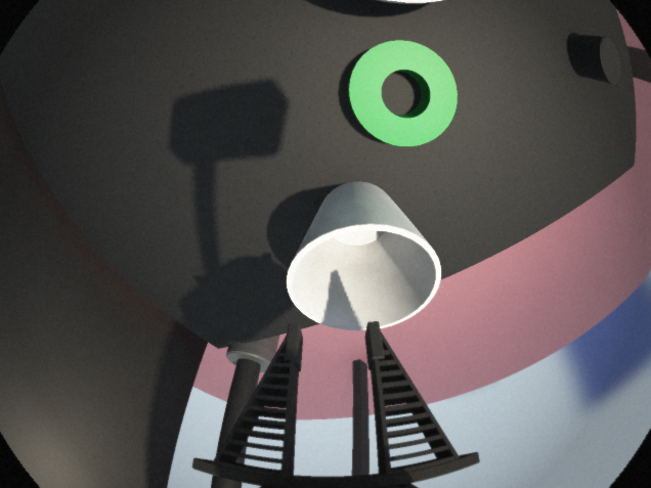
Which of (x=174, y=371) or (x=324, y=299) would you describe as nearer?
(x=324, y=299)

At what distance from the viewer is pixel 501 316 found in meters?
1.443

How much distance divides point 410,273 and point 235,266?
7.01 inches

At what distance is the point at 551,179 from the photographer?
0.149 m

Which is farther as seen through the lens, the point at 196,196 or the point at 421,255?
the point at 196,196

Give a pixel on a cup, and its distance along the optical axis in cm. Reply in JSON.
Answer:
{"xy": [362, 262], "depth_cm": 19.4}

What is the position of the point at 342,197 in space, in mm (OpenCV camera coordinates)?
(11, -29, 145)

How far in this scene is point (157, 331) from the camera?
1.151 ft

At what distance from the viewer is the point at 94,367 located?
206 mm

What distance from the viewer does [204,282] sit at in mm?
262

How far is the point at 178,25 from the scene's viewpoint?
0.093 meters

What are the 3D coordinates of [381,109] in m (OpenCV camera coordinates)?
(0.034, -0.082, 0.124)

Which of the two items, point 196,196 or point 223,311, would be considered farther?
point 223,311

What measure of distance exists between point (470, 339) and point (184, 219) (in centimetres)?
218.3

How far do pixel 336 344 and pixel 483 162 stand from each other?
1730 millimetres

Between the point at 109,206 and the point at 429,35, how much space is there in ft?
1.178

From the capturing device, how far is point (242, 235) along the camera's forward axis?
0.699 ft

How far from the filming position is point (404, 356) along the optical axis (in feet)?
5.919
